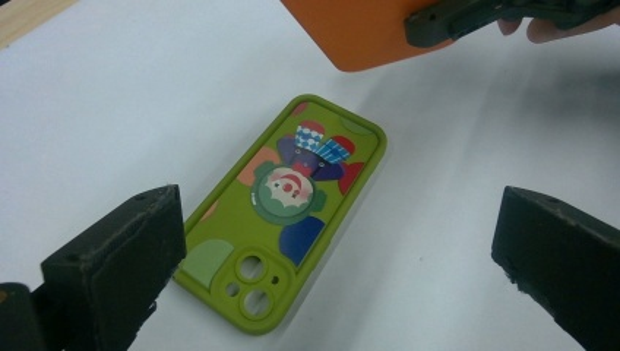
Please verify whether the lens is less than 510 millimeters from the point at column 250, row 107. Yes.
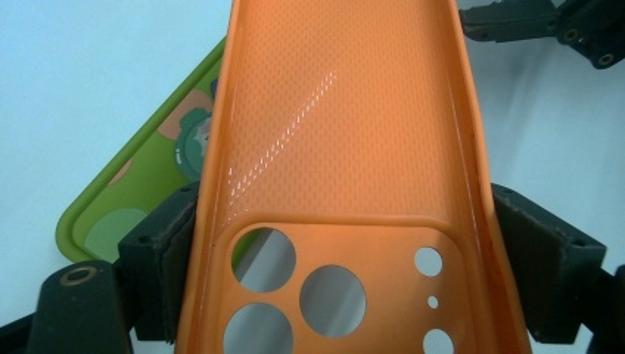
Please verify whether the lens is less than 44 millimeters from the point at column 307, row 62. No.
